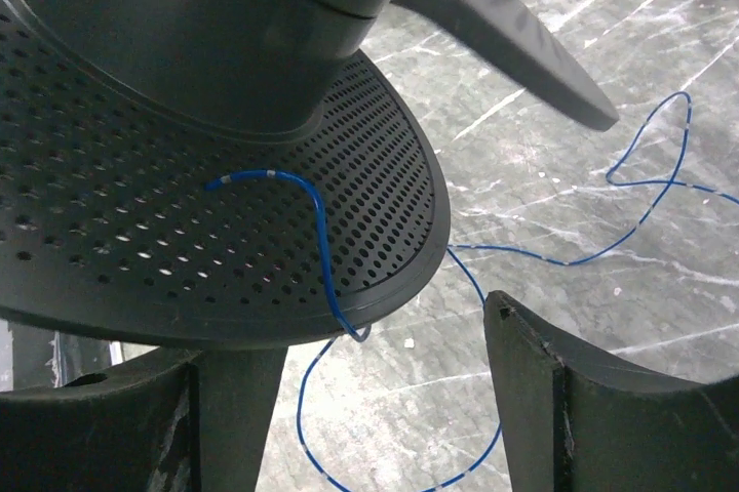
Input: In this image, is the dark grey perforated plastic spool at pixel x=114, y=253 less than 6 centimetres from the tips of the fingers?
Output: No
